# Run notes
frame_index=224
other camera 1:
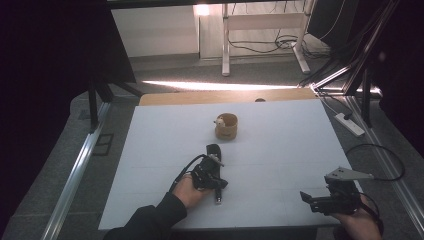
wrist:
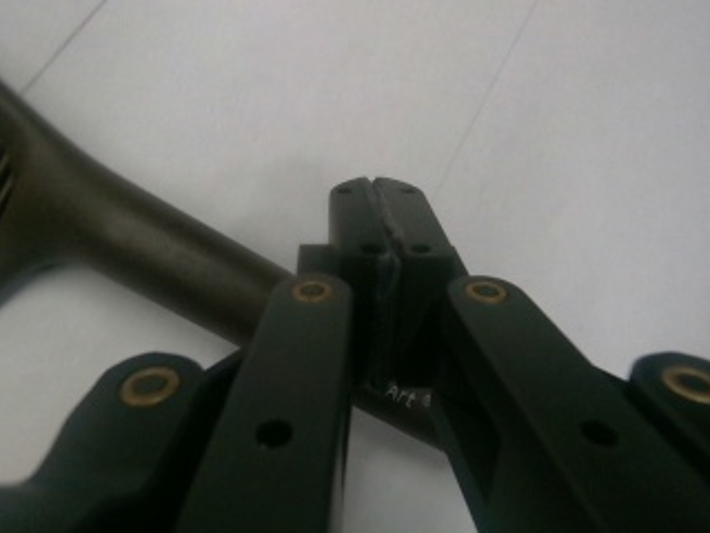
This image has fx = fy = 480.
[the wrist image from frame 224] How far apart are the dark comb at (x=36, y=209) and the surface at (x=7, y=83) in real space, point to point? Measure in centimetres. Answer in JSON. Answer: {"estimate_cm": 3.3}
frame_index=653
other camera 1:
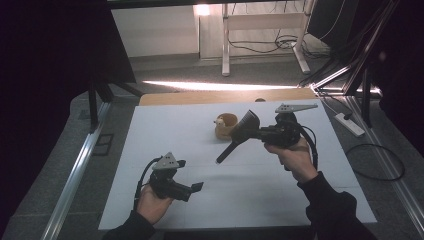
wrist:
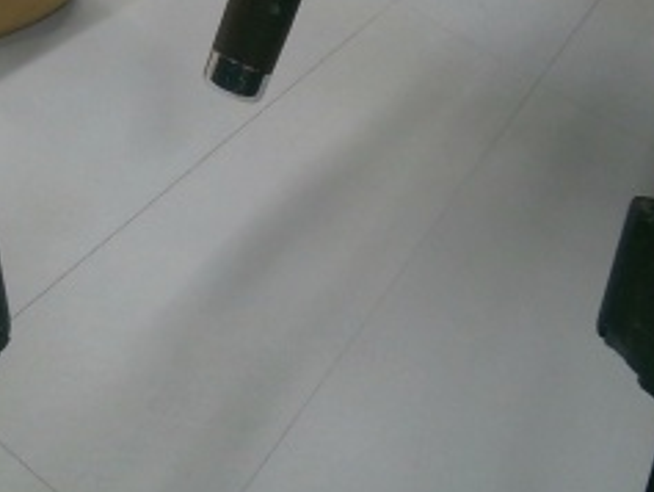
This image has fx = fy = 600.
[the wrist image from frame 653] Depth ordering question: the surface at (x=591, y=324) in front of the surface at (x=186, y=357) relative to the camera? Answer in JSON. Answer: {"estimate": false}
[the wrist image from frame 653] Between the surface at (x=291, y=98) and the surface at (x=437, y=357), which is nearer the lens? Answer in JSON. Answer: {"estimate": "surface at (x=437, y=357)"}
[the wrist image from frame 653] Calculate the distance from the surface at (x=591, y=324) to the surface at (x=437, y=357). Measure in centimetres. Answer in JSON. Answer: {"estimate_cm": 7.1}
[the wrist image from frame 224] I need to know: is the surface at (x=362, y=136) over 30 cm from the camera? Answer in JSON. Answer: {"estimate": false}
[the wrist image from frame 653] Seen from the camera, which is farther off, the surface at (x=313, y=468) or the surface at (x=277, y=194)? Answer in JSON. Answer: {"estimate": "surface at (x=277, y=194)"}
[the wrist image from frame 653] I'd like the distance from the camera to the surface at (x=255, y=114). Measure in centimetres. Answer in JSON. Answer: {"estimate_cm": 26.7}
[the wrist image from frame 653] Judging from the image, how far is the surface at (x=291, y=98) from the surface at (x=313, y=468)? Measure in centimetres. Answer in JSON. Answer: {"estimate_cm": 16.9}
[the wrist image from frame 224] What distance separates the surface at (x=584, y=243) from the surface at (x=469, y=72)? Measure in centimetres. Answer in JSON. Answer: {"estimate_cm": 6.0}
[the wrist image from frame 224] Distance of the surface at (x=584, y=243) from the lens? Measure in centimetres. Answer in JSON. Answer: {"estimate_cm": 14.4}
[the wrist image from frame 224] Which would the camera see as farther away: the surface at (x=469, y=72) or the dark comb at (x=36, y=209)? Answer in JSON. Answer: {"estimate": "surface at (x=469, y=72)"}
